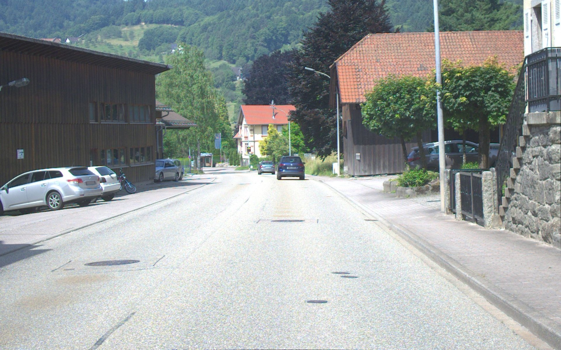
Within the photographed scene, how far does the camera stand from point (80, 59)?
159 ft

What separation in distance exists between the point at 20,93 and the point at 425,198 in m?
19.7

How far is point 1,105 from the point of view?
40.7m

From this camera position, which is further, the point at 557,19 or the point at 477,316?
the point at 557,19

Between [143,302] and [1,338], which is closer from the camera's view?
[1,338]

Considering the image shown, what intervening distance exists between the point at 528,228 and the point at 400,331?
27.9ft

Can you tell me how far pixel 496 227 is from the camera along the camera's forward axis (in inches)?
723

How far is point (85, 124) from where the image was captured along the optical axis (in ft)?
161

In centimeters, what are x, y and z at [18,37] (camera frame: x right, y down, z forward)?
(-1040, -535, 4005)

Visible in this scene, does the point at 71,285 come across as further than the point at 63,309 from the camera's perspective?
Yes

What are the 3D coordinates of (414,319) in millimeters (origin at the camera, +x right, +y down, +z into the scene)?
(1289, 1396, 9496)

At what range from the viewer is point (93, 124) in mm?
50049

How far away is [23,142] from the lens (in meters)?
42.5

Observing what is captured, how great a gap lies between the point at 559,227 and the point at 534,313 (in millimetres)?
5919

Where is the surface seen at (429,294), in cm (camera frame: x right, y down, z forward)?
(169, 137, 1121)

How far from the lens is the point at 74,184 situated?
34.9 m

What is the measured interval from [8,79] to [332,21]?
3788 centimetres

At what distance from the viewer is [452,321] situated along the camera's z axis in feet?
31.0

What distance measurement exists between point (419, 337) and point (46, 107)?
125 feet

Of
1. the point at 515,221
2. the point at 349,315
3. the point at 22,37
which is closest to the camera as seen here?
the point at 349,315

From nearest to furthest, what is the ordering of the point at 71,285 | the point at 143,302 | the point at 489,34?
the point at 143,302 < the point at 71,285 < the point at 489,34

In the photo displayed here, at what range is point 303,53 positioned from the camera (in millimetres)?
76829

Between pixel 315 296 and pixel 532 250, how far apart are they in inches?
187
